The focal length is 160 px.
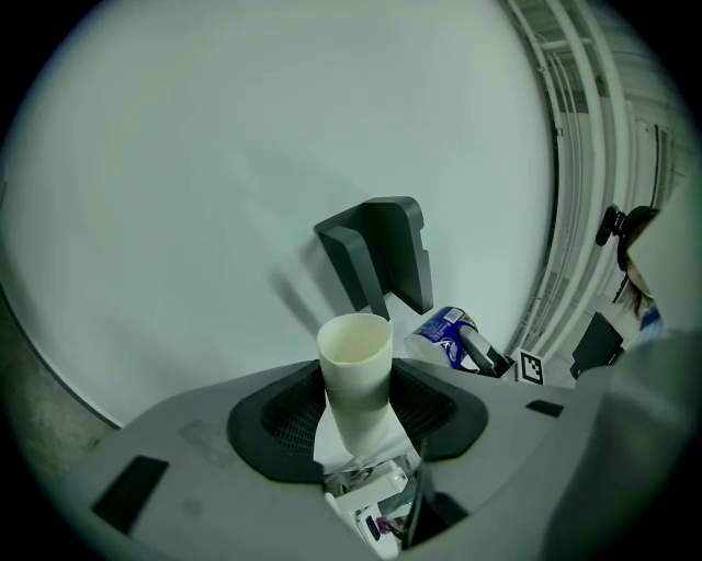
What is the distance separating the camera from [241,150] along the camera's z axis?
14.0 cm

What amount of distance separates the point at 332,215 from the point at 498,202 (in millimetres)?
489

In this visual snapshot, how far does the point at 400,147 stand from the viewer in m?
0.209

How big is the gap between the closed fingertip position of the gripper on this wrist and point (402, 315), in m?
0.263

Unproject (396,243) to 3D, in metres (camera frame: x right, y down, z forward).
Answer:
(0.054, -0.046, 0.206)

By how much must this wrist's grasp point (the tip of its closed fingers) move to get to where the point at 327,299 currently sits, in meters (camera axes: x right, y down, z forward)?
(-0.051, -0.021, 0.153)

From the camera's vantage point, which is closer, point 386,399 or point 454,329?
point 386,399

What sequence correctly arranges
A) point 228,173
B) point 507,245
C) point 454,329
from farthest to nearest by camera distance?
point 507,245 > point 454,329 > point 228,173

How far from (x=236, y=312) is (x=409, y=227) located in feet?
0.832

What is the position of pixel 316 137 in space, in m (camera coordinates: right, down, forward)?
(-0.047, -0.177, 0.166)

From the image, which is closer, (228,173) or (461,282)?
(228,173)

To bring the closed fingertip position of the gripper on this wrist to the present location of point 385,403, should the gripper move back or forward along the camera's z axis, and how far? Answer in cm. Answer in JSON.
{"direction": "back", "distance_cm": 2.8}

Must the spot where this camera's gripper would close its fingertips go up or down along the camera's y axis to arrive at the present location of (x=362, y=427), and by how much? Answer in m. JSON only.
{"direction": "down", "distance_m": 0.039}

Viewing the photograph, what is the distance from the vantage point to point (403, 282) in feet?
0.809

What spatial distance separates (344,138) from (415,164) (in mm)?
122

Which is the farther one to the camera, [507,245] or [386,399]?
[507,245]

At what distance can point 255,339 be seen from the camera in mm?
236

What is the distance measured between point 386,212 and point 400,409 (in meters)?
0.185

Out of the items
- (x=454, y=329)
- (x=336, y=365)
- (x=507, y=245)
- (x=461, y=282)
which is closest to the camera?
(x=336, y=365)

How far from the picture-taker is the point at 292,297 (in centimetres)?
23.7

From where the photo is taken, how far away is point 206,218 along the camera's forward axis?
0.152 metres

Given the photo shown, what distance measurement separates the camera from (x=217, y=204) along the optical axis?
152mm

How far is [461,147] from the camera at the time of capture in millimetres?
248

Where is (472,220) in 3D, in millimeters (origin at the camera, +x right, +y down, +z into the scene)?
(283, -142, 337)

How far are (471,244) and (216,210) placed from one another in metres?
0.507

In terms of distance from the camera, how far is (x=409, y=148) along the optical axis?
0.704 feet

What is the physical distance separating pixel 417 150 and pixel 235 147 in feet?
0.854
